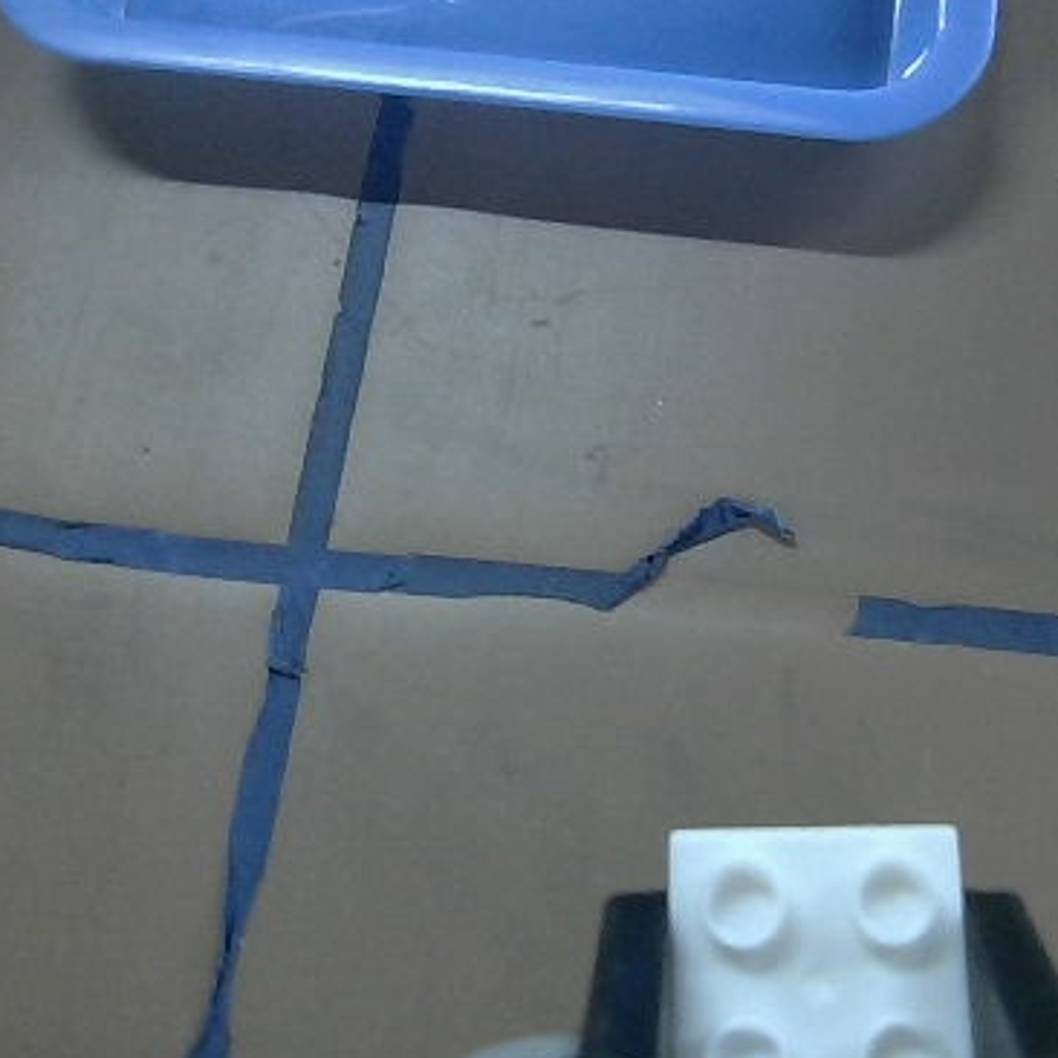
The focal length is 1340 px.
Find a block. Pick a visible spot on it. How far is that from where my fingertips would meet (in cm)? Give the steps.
Where the fingertips would meet: at (816, 987), depth ≈ 16.0 cm
Block: at (819, 1007), depth ≈ 13.7 cm
Ahead = object depth − fingertip depth = 13.7 − 16.0 = -2.3 cm
Right of the fingertips ≈ -0.1 cm
Down from the fingertips ≈ -0.7 cm
Straight-line distance = √(ahead² + right² + down²) = √((-2.3)² + (-0.1)² + (-0.7)²) = 2.4 cm
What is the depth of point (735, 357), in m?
0.344
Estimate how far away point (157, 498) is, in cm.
33.4
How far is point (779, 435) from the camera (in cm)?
33.6
